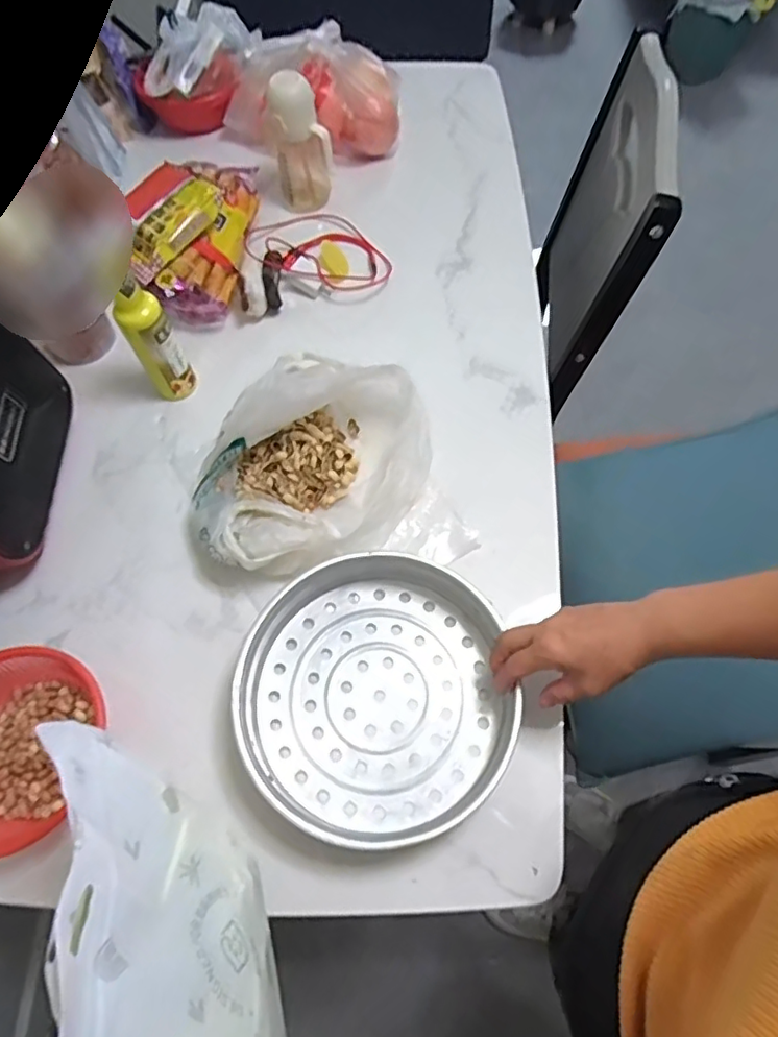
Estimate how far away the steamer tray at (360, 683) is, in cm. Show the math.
Endpoints: (378, 551), (378, 852)
Actual size ≈ 28.7 cm
Apparent size = 852 - 551 = 301 px
Focal length ≈ 610 px
Depth = focal length * actual size / apparent size = 610 * 28.7 / 301 = 58.2 cm
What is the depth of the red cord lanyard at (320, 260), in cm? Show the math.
Endpoints: (253, 227), (391, 277)
Actual size ≈ 21.2 cm
Apparent size = sqrt((391 - 253)^2 + (277 - 227)^2) = 147 px
Depth = focal length * actual size / apparent size = 610 * 21.2 / 147 = 88.0 cm
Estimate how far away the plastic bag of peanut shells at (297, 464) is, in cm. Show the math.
Endpoints: (203, 467), (430, 467)
Actual size ≈ 25.7 cm
Apparent size = 430 - 203 = 227 px
Depth = focal length * actual size / apparent size = 610 * 25.7 / 227 = 69.1 cm
